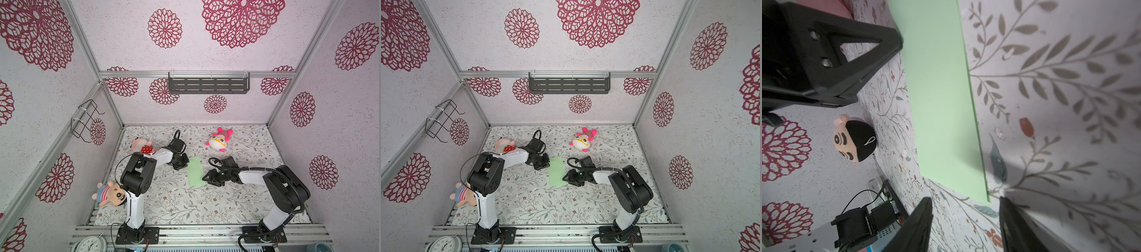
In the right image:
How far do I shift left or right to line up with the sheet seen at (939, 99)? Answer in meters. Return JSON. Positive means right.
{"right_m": -0.021}

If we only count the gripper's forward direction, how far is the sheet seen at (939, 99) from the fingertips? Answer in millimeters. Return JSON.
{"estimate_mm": 59}

